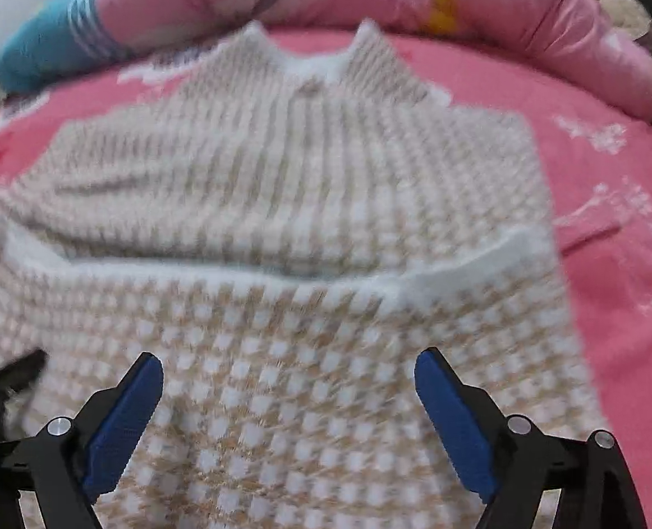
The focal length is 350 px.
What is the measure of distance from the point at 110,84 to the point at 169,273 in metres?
0.537

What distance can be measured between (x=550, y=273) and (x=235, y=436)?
15.5cm

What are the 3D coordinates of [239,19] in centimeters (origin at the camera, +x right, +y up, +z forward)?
(-15.6, 49.0, 54.5)

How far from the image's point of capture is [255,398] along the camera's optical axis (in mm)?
126

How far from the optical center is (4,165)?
309 millimetres

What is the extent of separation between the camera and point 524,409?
4.66 inches

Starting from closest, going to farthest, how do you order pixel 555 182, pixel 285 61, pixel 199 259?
pixel 199 259
pixel 555 182
pixel 285 61

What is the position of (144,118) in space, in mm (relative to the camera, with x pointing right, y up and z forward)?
(-146, 122, 238)

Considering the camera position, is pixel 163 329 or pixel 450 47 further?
pixel 450 47

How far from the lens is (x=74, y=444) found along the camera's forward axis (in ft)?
0.187

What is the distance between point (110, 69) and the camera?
526 millimetres

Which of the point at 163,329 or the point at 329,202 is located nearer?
the point at 163,329

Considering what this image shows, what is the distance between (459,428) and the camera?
3.20 inches

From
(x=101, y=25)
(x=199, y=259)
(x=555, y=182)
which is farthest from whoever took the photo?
(x=101, y=25)

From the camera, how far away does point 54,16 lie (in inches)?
15.74

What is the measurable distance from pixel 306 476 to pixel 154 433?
6.4 centimetres

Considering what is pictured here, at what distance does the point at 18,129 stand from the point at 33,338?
1.726 ft

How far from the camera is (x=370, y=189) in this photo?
0.193 meters

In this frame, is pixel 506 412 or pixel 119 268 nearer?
pixel 506 412

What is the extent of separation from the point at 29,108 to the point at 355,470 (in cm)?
83.1

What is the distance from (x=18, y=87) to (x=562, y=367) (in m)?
1.090

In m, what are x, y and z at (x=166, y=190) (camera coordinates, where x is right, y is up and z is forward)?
(-0.096, 0.045, 0.191)

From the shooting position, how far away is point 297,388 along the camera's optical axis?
0.426ft
